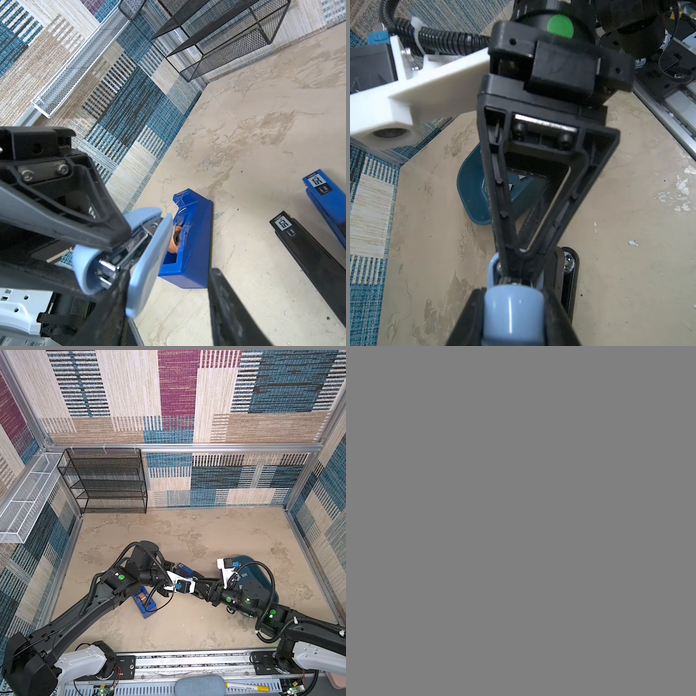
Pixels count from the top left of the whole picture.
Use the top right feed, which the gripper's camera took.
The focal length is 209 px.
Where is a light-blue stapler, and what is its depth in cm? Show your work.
Location: (512, 325)
Edges: (483, 328), (544, 328)
Apparent size = 544 − 483 = 61 px
True size ≈ 2.1 cm
Distance from the camera = focal length × true size ÷ apparent size = 209 × 2.1 ÷ 61 = 7.2 cm
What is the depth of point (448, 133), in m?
0.674
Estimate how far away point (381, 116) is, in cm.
11.2
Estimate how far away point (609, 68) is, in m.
0.089
